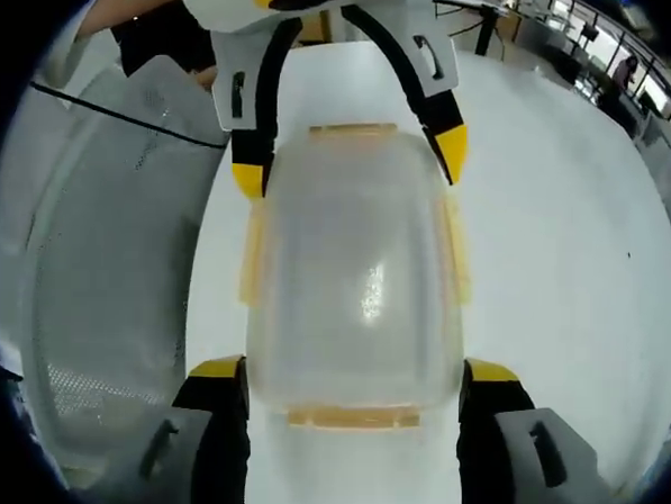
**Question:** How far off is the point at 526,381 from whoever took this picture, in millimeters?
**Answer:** roughly 133 mm

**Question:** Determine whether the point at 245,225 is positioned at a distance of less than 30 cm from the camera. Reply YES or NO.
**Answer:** YES

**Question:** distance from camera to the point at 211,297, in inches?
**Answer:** roughly 7.6 in

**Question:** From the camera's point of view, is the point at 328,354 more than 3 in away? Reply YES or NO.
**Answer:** YES

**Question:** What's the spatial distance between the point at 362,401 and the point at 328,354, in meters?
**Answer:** roughly 0.043 m

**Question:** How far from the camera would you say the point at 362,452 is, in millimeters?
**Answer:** roughly 135 mm

